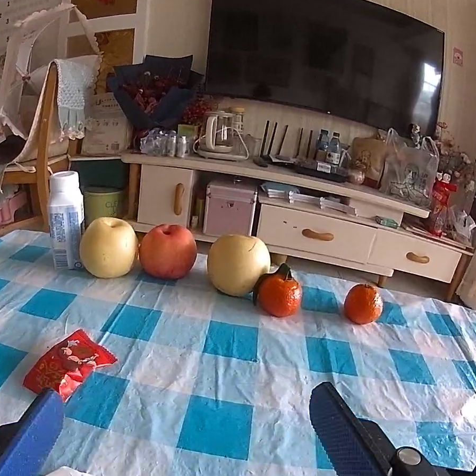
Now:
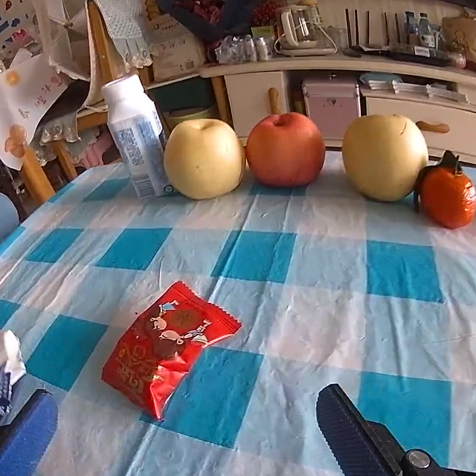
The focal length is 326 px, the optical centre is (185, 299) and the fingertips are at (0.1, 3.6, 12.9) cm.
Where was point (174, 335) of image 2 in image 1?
[76, 359]
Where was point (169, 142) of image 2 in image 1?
[86, 231]
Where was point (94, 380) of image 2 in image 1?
[17, 385]
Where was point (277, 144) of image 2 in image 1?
[162, 247]
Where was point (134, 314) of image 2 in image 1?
[46, 347]
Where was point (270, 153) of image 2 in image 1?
[156, 253]
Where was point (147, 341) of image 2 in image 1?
[59, 360]
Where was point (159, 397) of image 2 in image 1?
[63, 395]
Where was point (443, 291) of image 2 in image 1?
[259, 355]
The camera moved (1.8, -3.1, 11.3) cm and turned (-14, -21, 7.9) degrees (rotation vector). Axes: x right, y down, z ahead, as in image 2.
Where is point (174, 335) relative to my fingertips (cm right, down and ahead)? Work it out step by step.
Same point in image 1: (76, 359)
Lens distortion: too large to triangulate
Depth by eye ≈ 17.5 cm
Right of the camera = (x − centre x) × depth / focal length = (174 − 185) × 17.5 / 326 = -0.6 cm
Down from the camera = (y − centre y) × depth / focal length = (335 − 299) × 17.5 / 326 = 1.9 cm
Offset = (right, down, depth) − fingertips = (-0.6, 1.9, 17.5) − (0.1, 3.6, 12.9) = (-0.7, -1.7, 4.6) cm
Between the fingers? no
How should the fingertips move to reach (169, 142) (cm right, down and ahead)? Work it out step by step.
Same point in image 1: (86, 231)
Lens distortion: too large to triangulate
Depth by eye ≈ 28.5 cm
Right of the camera ≈ -1.6 cm
Down from the camera ≈ -15.0 cm
Offset = (right, down, depth) − fingertips = (-1.6, -15.0, 28.5) − (0.1, 3.6, 12.9) = (-1.7, -18.6, 15.6) cm
Between the fingers? no
